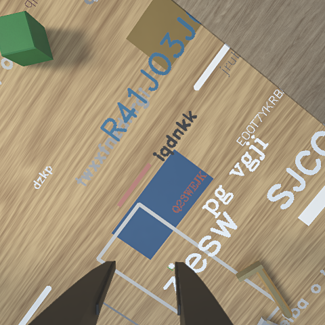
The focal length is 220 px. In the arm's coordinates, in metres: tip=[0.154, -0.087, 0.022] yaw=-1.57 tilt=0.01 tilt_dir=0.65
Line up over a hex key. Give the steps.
Hex key: pixel (267, 285)
Going straight down, the gripper lands at: (153, 219)
Offset right in the picture ≈ 0.108 m
Offset up in the picture ≈ -0.058 m
Picture right, in the arm's axes = (cos(yaw), sin(yaw)) = (cos(-1.57), sin(-1.57)) = (0.001, -1.000)
Picture up, in the arm's axes = (-sin(yaw), cos(yaw)) = (1.000, 0.001)
Move = offset right × picture right + offset up × picture up = 0.108 × (0.001, -1.000) + (-0.058) × (1.000, 0.001) = (-0.058, -0.108) m
Goal = tip + move = (0.154, -0.087) + (-0.058, -0.108) = (0.096, -0.195) m
Length of the move = √((-0.058)² + (-0.108)²) = 0.123 m
Lined up before the move (within 0.02 m)? 0.123 ≥ 0.02, so no
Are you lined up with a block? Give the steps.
Block: pixel (22, 39)
Going straight down, the gripper lands at: (153, 219)
Offset right in the picture ≈ -0.095 m
Offset up in the picture ≈ 0.142 m
Picture right, in the arm's axes = (cos(yaw), sin(yaw)) = (cos(-1.57), sin(-1.57)) = (0.001, -1.000)
Picture up, in the arm's axes = (-sin(yaw), cos(yaw)) = (1.000, 0.001)
Move = offset right × picture right + offset up × picture up = -0.095 × (0.001, -1.000) + 0.142 × (1.000, 0.001) = (0.142, 0.095) m
Goal = tip + move = (0.154, -0.087) + (0.142, 0.095) = (0.296, 0.008) m
Length of the move = √(0.142² + 0.095²) = 0.171 m
Lined up (within 0.02 m)? 0.171 ≥ 0.02, so no
